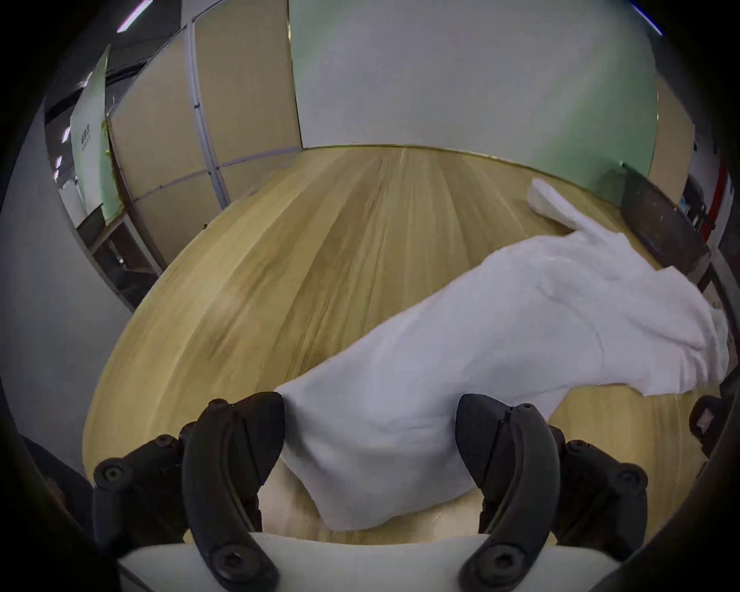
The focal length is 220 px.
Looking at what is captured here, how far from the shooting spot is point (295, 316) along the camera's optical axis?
0.151 metres

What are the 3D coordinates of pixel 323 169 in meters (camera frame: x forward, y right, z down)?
(0.371, -0.090, -0.247)

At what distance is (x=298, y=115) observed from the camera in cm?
44.4

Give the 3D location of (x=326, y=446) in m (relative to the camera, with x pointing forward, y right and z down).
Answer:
(0.095, -0.023, 0.077)

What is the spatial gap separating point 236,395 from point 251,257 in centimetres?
14.0

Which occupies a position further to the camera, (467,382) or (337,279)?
(337,279)

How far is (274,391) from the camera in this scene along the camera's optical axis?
114 millimetres

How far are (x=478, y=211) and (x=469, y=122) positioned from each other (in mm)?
362

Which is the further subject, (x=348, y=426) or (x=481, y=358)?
(x=481, y=358)

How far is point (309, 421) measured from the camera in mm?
102

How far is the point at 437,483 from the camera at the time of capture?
0.080 metres

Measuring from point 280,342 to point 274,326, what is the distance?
0.015 metres

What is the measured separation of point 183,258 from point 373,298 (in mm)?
254

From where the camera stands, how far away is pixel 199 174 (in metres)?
0.604

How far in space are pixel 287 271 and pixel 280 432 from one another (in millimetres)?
131

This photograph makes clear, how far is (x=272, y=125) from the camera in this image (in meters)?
0.466

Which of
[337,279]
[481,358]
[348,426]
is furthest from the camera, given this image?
[337,279]

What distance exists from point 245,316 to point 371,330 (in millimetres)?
98

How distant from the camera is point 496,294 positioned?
13.8 cm

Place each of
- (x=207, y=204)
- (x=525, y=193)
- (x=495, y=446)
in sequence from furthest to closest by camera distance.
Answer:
(x=207, y=204) → (x=525, y=193) → (x=495, y=446)

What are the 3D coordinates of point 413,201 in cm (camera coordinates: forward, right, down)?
(26.0, 5.5, -12.2)

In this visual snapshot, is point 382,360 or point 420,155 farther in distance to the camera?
point 420,155

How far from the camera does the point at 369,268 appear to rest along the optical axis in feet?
0.591
